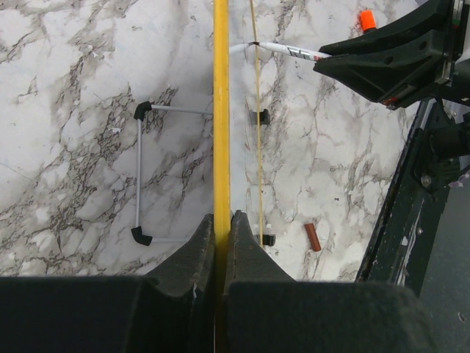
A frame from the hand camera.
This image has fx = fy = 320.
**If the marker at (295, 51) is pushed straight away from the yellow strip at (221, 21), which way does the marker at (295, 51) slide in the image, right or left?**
Right

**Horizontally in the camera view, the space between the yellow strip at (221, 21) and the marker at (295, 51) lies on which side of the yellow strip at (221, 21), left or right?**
Right

